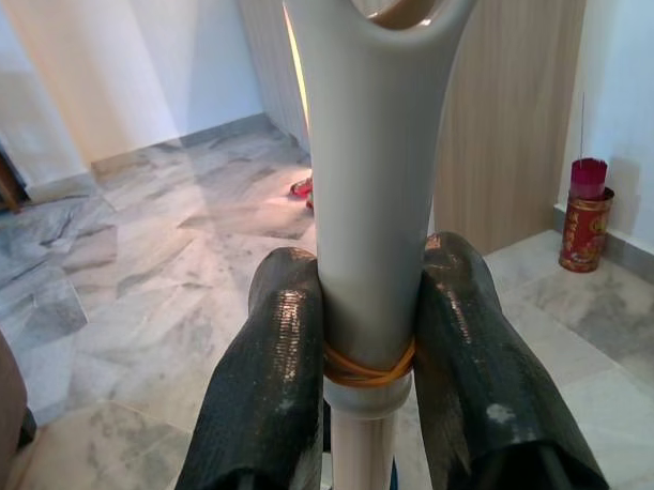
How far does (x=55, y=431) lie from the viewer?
112.4 cm

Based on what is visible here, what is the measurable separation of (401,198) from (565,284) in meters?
1.353

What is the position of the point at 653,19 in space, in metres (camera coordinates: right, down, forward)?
(0.712, -0.492, 0.942)

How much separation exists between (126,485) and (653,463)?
1.086 m

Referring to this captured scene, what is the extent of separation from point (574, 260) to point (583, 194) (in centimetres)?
21.2

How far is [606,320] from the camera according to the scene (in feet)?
3.614

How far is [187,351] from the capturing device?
1284 mm

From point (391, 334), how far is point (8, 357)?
1133 millimetres

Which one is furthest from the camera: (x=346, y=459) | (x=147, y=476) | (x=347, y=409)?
(x=147, y=476)

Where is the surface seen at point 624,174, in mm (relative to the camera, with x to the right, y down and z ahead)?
(778, -184, 1125)

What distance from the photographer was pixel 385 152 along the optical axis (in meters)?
0.065

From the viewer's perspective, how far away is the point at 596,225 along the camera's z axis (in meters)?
1.152

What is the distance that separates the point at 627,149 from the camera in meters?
1.093

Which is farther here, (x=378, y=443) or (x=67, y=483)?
(x=67, y=483)

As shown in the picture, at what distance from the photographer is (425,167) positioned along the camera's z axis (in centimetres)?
7.0

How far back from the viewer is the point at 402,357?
89 mm

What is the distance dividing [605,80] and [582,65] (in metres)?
0.076

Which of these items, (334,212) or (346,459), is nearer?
(334,212)

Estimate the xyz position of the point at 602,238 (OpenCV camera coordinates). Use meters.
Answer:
(0.754, -0.019, 1.181)

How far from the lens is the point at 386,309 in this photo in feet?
0.262

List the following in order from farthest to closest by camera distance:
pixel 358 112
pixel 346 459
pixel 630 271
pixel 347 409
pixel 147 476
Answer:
1. pixel 630 271
2. pixel 147 476
3. pixel 346 459
4. pixel 347 409
5. pixel 358 112

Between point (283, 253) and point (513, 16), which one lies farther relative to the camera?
point (513, 16)

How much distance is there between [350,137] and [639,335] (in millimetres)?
1262
